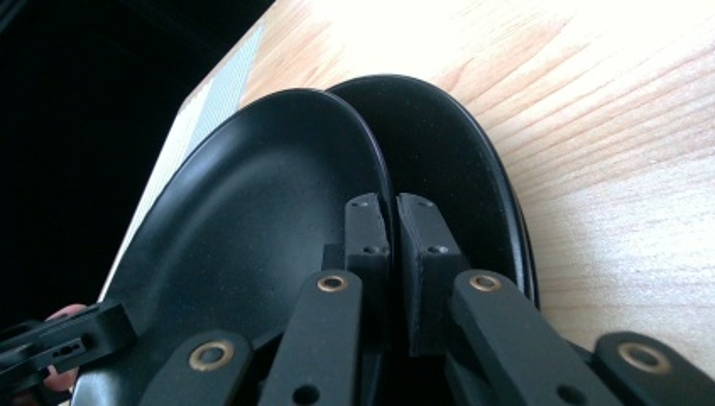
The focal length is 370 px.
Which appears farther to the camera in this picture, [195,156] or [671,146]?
[195,156]

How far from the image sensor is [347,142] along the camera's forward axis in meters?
0.152

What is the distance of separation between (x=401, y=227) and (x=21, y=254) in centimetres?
126.9

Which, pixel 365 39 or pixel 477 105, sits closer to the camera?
pixel 477 105

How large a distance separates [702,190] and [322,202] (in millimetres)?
129

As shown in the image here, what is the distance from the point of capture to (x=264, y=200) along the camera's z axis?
196mm

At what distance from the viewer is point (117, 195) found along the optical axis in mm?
1142

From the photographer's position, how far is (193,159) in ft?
0.721

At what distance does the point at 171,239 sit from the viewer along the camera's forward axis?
0.224 meters

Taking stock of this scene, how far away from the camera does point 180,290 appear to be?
0.209 metres

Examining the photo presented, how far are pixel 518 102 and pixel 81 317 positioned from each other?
0.243 m

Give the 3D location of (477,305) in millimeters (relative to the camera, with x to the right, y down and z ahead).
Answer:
(20, 17, 63)

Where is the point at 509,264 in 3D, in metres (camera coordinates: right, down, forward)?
(0.030, 0.012, 0.073)

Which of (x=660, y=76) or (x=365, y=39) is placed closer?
(x=660, y=76)

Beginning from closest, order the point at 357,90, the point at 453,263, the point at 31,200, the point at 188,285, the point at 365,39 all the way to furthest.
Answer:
the point at 453,263, the point at 357,90, the point at 188,285, the point at 365,39, the point at 31,200

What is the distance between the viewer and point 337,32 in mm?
309

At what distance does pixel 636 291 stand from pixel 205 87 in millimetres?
654

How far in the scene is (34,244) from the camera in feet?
3.256

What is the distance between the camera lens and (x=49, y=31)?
1016 mm

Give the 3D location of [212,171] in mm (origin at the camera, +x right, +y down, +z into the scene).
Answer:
(-87, -19, 219)

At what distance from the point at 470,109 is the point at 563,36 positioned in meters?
0.044

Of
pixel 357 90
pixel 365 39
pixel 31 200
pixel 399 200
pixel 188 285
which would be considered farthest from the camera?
pixel 31 200

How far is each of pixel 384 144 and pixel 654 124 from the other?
8.4 centimetres
